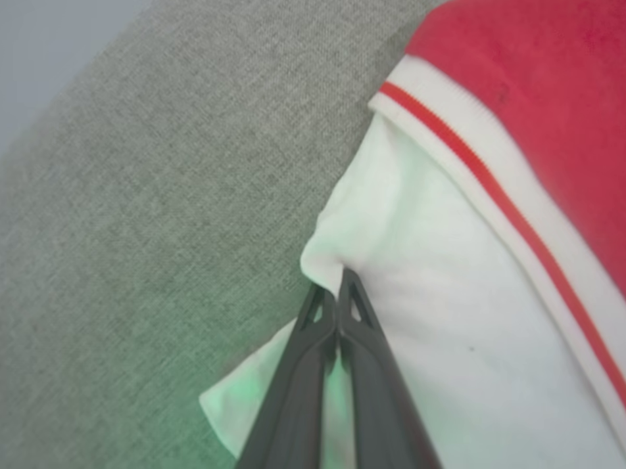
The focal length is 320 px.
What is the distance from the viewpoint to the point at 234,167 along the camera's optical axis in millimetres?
123

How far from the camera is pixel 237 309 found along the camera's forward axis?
0.119 meters

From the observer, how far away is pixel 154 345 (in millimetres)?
122

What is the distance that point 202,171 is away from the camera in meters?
0.125

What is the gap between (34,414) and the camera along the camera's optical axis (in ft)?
0.405

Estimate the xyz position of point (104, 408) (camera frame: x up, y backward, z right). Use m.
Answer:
(-0.063, -0.122, -0.075)

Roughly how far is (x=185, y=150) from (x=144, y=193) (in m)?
0.022

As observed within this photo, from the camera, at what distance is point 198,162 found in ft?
0.411

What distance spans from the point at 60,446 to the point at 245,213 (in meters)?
0.108

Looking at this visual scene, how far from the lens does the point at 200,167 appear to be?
12.5 cm

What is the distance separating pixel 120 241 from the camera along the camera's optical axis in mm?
127

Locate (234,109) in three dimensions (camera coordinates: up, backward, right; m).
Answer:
(0.048, -0.125, -0.030)

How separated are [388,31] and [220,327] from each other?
128 millimetres

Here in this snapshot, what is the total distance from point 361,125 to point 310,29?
44 mm

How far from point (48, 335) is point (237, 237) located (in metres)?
0.081

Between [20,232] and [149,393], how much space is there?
8.1 centimetres

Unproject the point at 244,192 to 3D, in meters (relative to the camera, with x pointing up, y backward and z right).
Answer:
(0.016, -0.122, -0.025)

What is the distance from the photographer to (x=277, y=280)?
11.8 cm
